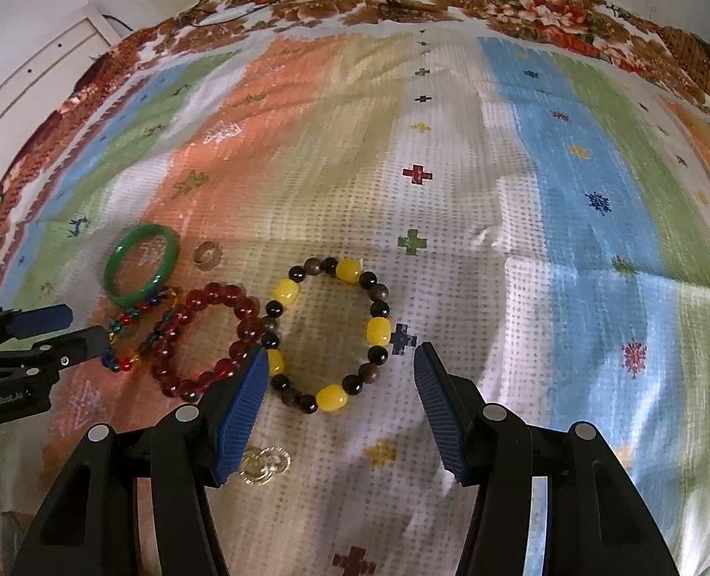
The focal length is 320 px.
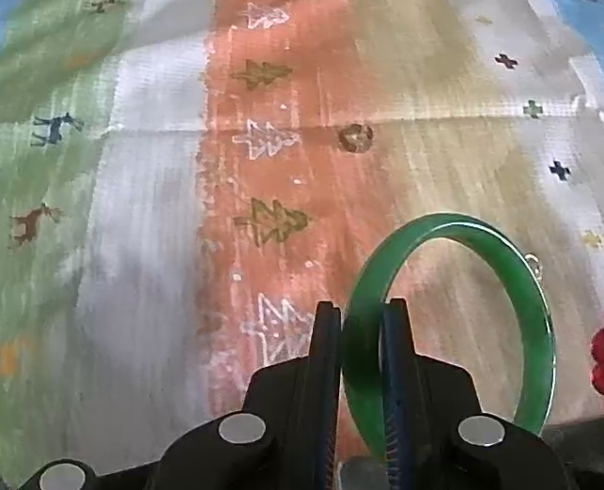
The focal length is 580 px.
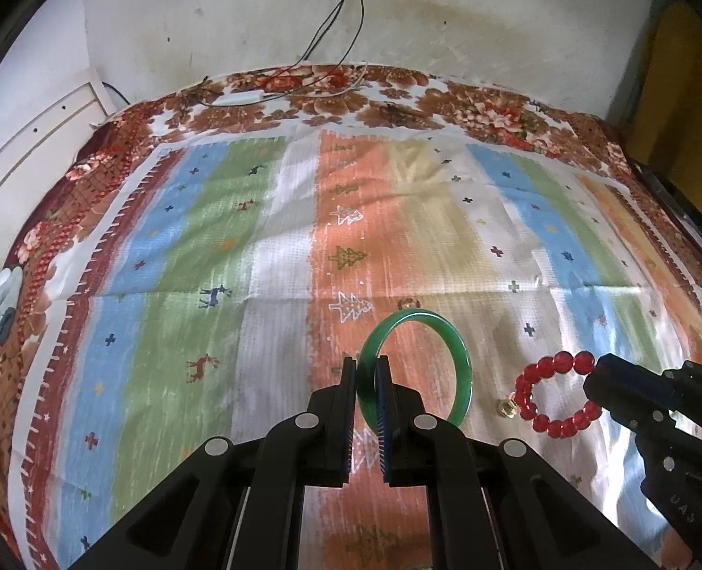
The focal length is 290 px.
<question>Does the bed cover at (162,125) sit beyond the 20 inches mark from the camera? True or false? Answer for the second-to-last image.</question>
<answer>false</answer>
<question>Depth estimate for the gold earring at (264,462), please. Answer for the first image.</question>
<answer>5.3 inches</answer>
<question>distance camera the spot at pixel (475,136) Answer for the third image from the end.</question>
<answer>8.6 inches</answer>
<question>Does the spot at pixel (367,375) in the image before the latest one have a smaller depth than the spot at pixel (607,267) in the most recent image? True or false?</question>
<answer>true</answer>
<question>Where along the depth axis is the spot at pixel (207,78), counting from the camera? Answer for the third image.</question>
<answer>26.7 inches</answer>
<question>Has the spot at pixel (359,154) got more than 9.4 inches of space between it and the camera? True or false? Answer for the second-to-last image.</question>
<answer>true</answer>
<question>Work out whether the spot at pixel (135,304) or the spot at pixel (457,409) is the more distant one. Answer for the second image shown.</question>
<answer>the spot at pixel (135,304)</answer>
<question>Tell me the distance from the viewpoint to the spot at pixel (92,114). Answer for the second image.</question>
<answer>14.4 inches</answer>
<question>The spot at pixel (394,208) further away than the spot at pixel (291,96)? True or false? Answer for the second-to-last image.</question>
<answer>false</answer>
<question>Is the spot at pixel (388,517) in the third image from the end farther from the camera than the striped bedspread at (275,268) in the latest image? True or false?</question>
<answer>false</answer>
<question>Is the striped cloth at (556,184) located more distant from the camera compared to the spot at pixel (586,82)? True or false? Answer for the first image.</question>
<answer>false</answer>
